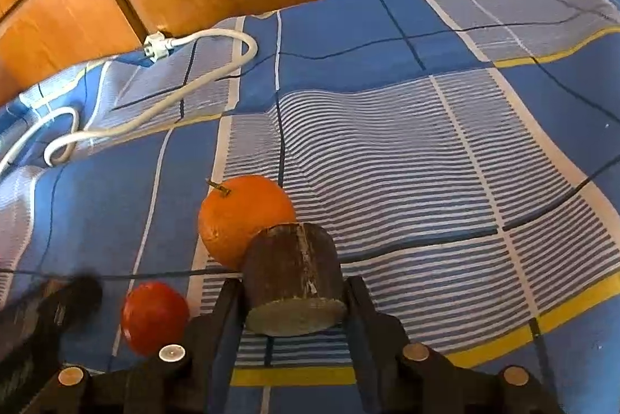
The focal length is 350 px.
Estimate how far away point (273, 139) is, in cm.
18.7
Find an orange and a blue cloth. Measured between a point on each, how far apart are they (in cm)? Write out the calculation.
Orange: pixel (238, 207), depth ~ 12.5 cm
Blue cloth: pixel (516, 156), depth ~ 13.4 cm
Offset in the image plane ~ 12.5 cm
Depth offset = 13.4 - 12.5 = 0.9 cm
Distance = sqrt(offset in the image plane**2 + depth offset**2) = sqrt(12.5**2 + 0.9**2) = 12.5 cm
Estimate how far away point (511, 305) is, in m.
0.098
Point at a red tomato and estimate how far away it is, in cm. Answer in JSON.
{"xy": [154, 318], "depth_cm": 11.7}
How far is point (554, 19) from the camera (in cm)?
18.7
